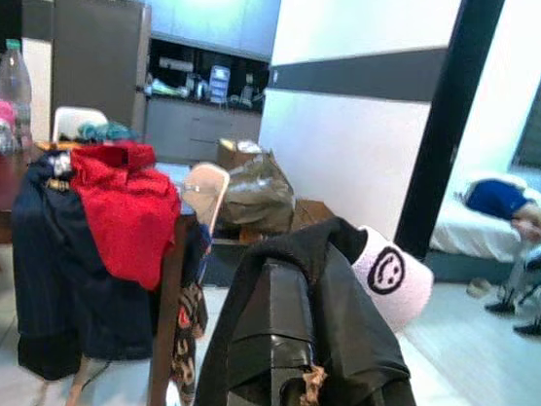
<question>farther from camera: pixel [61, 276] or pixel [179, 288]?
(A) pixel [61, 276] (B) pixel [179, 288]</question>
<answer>B</answer>
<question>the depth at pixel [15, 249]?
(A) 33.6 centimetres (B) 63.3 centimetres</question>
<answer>B</answer>
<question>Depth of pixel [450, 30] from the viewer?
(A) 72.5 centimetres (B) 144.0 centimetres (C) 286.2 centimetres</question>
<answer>B</answer>
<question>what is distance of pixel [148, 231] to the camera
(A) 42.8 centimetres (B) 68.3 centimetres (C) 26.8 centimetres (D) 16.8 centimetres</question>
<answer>B</answer>
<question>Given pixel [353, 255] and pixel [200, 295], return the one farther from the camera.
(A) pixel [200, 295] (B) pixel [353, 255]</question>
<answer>A</answer>
